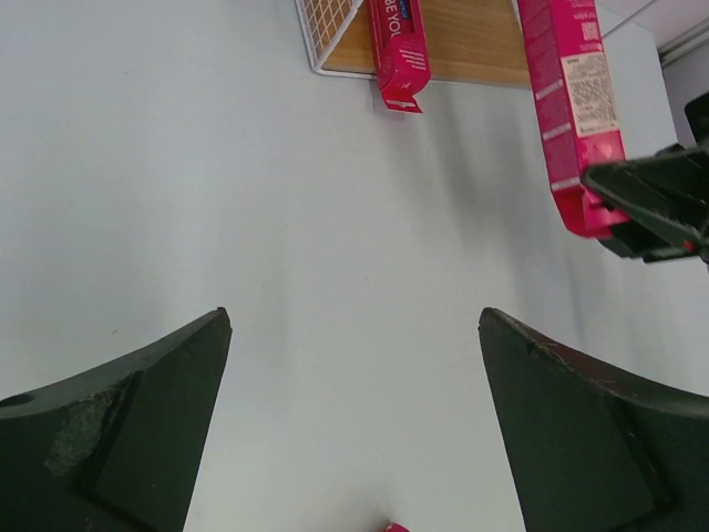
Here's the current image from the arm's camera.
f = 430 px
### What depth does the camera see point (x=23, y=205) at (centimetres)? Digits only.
26.7

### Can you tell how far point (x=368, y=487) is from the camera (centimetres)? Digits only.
33.3

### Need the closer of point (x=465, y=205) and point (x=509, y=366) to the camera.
point (x=509, y=366)

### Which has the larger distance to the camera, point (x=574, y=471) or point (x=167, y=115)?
point (x=167, y=115)

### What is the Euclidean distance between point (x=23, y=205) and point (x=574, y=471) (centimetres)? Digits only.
32.0

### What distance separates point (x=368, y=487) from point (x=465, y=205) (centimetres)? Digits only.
27.6

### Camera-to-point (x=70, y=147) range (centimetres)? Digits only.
28.6

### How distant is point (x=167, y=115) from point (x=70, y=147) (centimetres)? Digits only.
6.9

